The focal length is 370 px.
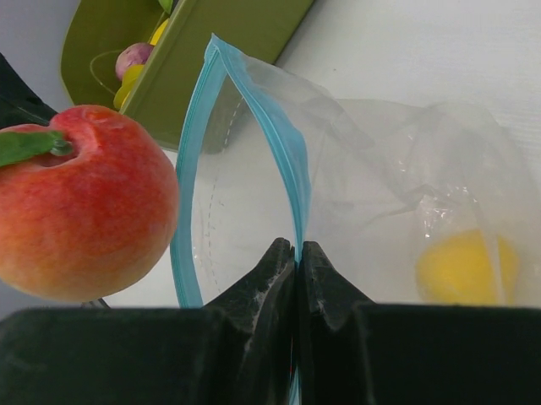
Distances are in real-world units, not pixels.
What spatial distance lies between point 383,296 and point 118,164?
0.837 feet

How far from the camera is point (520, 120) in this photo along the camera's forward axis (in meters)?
0.290

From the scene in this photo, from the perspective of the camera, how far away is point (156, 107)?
416 mm

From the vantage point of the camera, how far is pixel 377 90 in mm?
388

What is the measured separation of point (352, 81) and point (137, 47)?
1.093 ft

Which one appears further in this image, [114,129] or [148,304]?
[148,304]

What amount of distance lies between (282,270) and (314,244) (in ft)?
0.088

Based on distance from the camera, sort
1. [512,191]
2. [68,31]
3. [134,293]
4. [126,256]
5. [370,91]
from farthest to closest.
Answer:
[134,293]
[68,31]
[370,91]
[512,191]
[126,256]

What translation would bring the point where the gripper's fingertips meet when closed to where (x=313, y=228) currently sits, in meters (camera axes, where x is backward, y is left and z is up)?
(-0.199, -0.031, -0.007)

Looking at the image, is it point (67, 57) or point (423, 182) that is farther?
point (67, 57)

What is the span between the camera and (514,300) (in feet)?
0.866

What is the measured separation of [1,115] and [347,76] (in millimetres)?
332

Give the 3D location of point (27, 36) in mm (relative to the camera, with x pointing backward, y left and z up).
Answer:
(-568, 359, 247)

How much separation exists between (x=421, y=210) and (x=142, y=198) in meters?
0.261

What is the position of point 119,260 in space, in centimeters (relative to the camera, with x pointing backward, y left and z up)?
(-13.1, 5.2, -2.0)

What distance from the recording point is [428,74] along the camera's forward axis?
35.1cm

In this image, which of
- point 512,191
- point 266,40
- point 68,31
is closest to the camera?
point 512,191

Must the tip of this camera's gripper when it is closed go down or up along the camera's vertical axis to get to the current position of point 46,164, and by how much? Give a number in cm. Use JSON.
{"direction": "up", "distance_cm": 3.0}

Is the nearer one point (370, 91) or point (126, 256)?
point (126, 256)

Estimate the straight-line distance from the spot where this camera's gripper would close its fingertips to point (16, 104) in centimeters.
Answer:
16.4

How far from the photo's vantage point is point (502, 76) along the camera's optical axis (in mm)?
304

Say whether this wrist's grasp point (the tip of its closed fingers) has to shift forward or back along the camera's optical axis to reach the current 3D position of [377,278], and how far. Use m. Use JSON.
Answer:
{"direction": "forward", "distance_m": 0.172}

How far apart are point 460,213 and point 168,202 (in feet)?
0.835

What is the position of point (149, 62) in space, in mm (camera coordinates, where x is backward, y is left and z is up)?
(-379, 122, 142)

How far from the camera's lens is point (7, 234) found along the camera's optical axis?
4.51 inches

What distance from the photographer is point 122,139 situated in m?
0.140

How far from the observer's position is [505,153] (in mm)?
292
